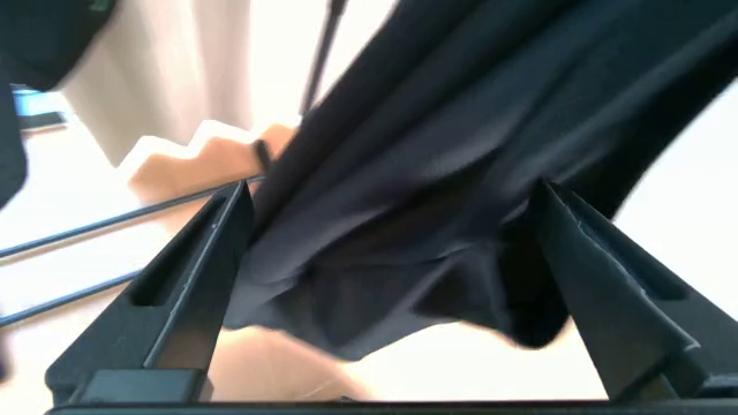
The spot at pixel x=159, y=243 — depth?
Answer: 40.8 inches
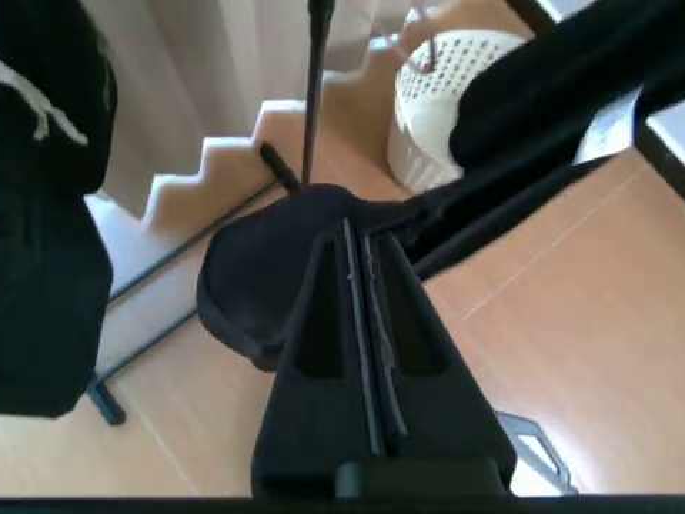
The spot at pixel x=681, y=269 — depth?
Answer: 56.1 inches
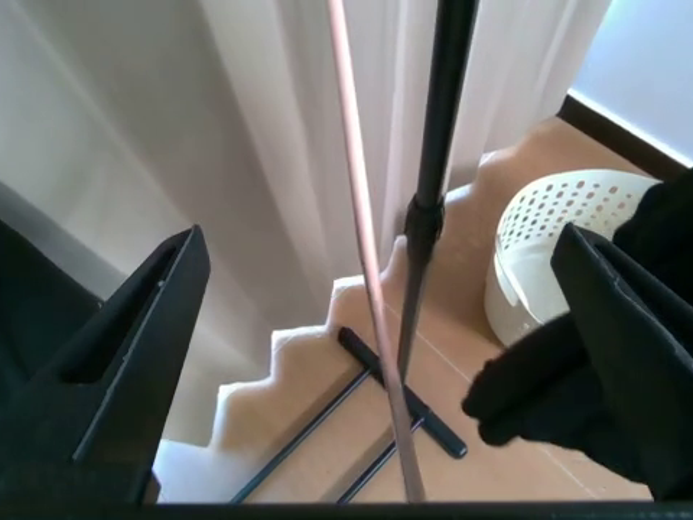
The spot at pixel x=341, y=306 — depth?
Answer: 49.6 inches
